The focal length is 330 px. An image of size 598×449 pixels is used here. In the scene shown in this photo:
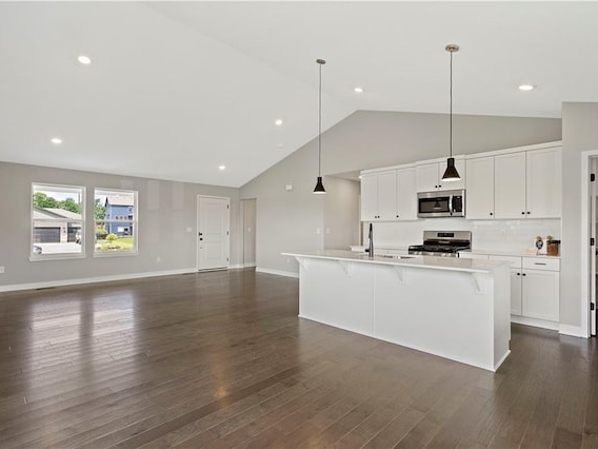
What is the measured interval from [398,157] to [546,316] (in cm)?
343

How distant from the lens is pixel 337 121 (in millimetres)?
7191

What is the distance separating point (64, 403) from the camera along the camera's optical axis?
239cm

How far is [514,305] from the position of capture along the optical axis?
4192 mm

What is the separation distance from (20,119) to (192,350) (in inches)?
180

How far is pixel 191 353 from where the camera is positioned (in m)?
3.30

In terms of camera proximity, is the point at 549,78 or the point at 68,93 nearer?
the point at 549,78

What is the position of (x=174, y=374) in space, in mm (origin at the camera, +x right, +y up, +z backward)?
(-1051, -1268, -2829)

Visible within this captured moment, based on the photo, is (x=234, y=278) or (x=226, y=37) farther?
(x=234, y=278)

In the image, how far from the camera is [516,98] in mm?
3725

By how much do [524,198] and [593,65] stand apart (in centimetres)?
207

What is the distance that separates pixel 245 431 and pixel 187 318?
2.76 metres

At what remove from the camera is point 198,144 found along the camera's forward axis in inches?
272

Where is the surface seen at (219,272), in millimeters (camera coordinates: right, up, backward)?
(-2120, -1284, -8934)

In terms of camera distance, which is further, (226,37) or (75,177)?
(75,177)

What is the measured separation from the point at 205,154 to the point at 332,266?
181 inches

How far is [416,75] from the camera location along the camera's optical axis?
11.6 ft

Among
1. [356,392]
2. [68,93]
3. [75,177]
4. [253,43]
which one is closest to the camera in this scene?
[356,392]

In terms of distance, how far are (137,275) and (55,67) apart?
16.7ft

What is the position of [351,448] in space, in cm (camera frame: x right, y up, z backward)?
(29, -126, -185)

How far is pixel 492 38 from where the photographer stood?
8.16ft

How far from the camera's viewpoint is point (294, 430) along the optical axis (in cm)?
203

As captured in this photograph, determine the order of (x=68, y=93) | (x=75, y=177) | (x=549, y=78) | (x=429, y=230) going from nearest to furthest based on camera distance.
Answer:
(x=549, y=78) < (x=68, y=93) < (x=429, y=230) < (x=75, y=177)
